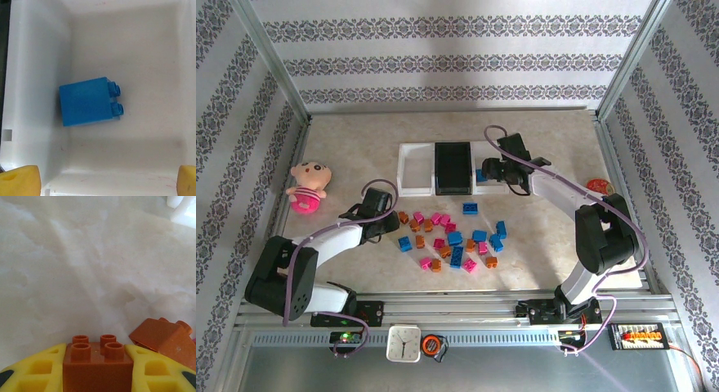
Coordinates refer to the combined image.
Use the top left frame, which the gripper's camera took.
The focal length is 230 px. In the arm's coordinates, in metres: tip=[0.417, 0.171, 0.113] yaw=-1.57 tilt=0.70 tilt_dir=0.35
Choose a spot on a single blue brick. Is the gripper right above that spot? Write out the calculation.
Single blue brick: pixel (90, 101)
Spot straight below the gripper: (141, 156)
Offset right in the picture ≈ -0.031 m
Offset up in the picture ≈ 0.042 m
Picture right, in the arm's axes = (cos(yaw), sin(yaw)) = (cos(-1.57), sin(-1.57)) = (0.001, -1.000)
Picture up, in the arm's axes = (-sin(yaw), cos(yaw)) = (1.000, 0.001)
Move = offset right × picture right + offset up × picture up = -0.031 × (0.001, -1.000) + 0.042 × (1.000, 0.001) = (0.042, 0.031) m
New position = tip + move = (0.417, 0.171) + (0.042, 0.031) = (0.459, 0.202) m
Length of the move = √(0.042² + 0.031²) = 0.052 m
Lined up (within 0.02 m)? 0.052 ≥ 0.02, so no
